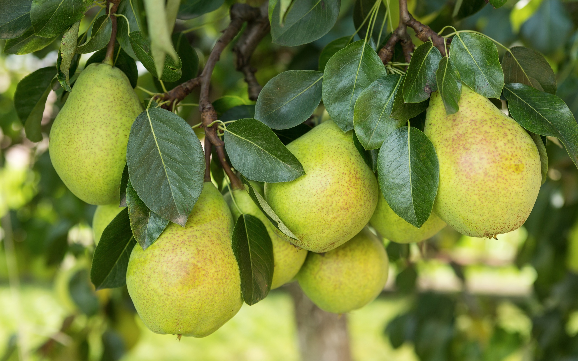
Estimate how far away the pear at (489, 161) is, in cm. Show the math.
Opposite edges: (467, 86), (467, 235)
Actual span ≈ 9.3 cm
Span in the image = 235 - 86 = 149 px
Focal length ≈ 1500 px
Depth = focal length × actual span / span in the image = 1500 × 9.3 / 149 = 93.6 cm
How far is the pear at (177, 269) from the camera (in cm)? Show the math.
Opposite edges: (204, 182), (203, 337)
Actual span ≈ 9.8 cm
Span in the image = √((204 - 203)² + (337 - 182)²) = 155 px
Depth = focal length × actual span / span in the image = 1500 × 9.8 / 155 = 94.8 cm
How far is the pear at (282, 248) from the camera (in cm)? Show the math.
Opposite edges: (239, 189), (289, 281)
Actual span ≈ 7.0 cm
Span in the image = √((289 - 239)² + (281 - 189)²) = 105 px
Depth = focal length × actual span / span in the image = 1500 × 7.0 / 105 = 100.0 cm
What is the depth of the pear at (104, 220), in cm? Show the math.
Opposite edges: (125, 206), (95, 245)
Actual span ≈ 3.3 cm
Span in the image = √((125 - 95)² + (245 - 206)²) = 49 px
Depth = focal length × actual span / span in the image = 1500 × 3.3 / 49 = 101.0 cm
